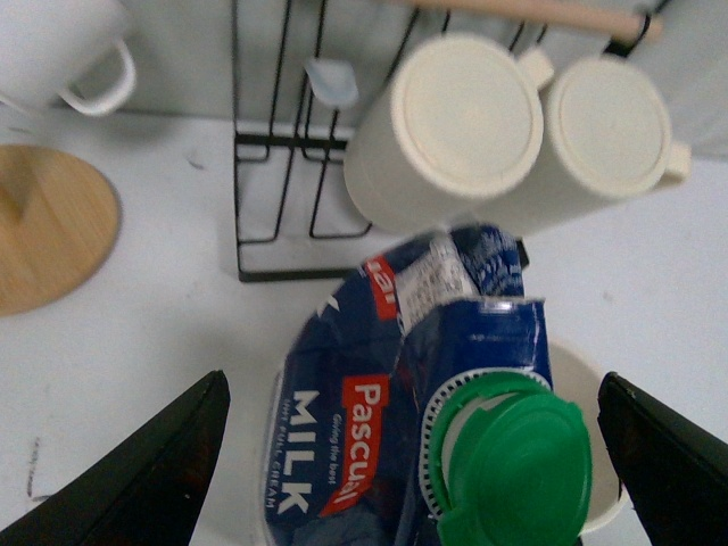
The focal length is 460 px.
Query: Distance from the end of the fingers to the milk near (342, 445), please. Give it in m. Format: JSON
Result: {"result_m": 0.051}
Query: Current distance from fingertips to the white mug near (57, 51)? Give it in m. Format: JSON
Result: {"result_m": 0.211}
